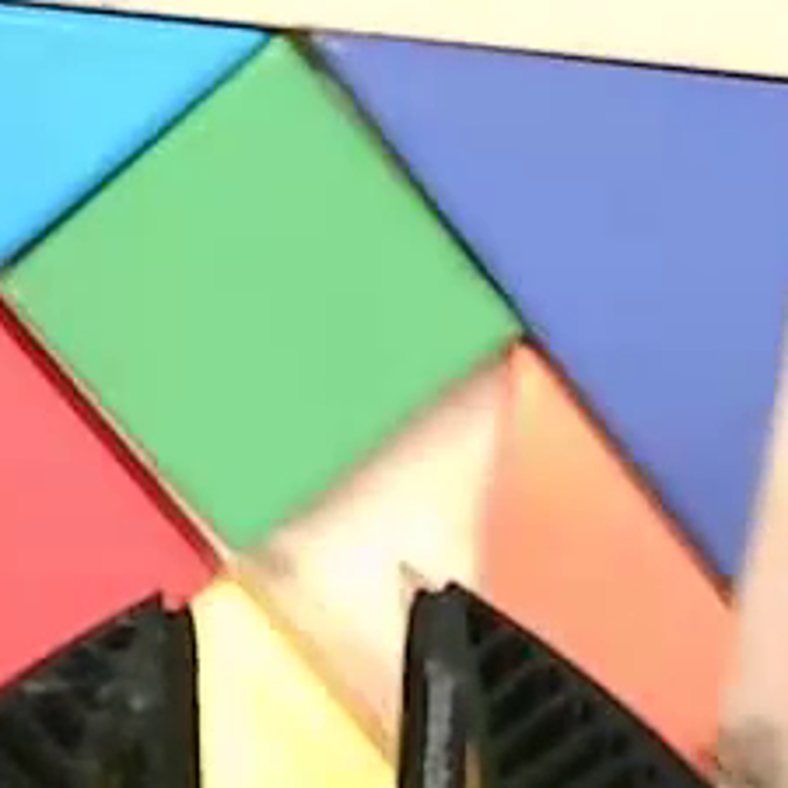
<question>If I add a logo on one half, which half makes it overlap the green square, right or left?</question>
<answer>left</answer>
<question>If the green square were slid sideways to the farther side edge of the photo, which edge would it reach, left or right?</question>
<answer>right</answer>
